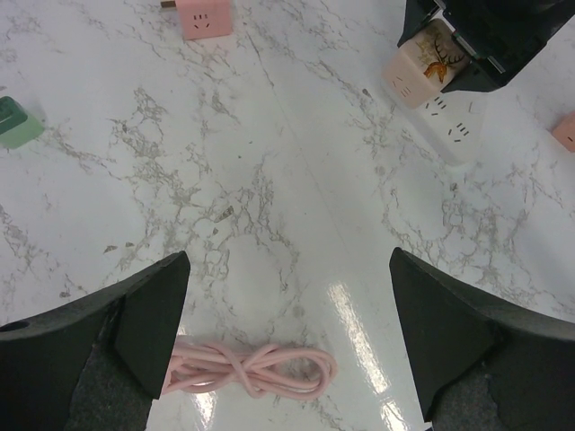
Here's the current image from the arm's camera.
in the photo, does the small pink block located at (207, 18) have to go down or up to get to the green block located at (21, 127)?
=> down
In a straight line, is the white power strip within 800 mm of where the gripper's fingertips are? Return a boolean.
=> true
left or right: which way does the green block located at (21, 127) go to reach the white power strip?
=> right
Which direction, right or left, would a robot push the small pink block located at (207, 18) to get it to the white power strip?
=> right
